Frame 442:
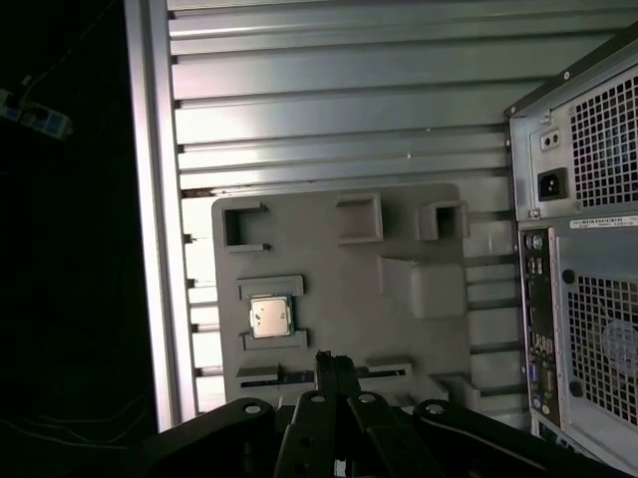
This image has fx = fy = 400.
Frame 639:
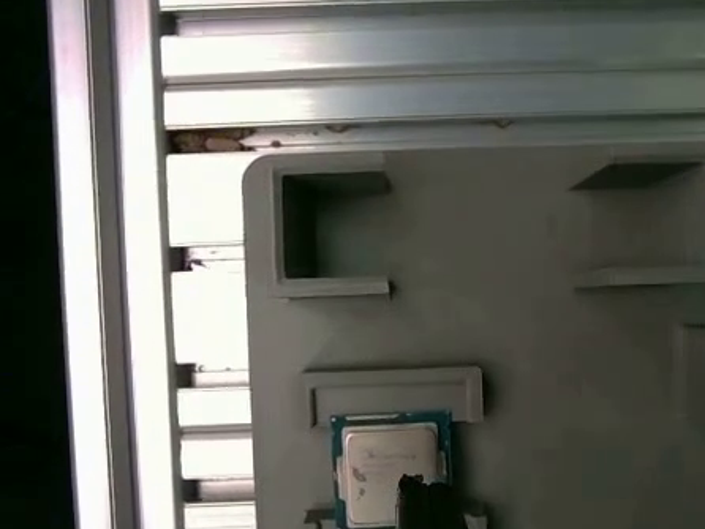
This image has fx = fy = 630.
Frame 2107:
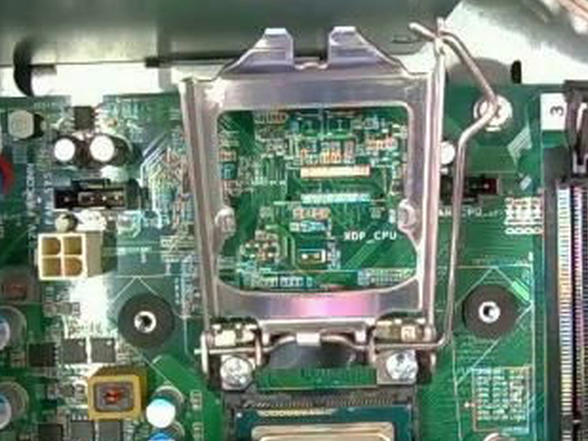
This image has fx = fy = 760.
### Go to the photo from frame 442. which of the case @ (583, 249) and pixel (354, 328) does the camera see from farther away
pixel (354, 328)

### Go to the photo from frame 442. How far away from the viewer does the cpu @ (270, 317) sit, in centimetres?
33.2

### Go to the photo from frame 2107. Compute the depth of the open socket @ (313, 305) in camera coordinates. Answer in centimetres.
16.2

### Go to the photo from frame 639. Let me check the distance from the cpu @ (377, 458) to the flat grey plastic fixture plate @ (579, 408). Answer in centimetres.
7.0

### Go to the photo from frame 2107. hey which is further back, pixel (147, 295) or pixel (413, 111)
pixel (147, 295)

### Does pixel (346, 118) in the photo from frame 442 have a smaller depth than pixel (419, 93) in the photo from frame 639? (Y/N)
N

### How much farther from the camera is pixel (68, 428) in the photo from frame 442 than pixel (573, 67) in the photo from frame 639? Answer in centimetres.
98.1

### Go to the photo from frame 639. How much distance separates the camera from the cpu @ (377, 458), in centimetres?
19.1

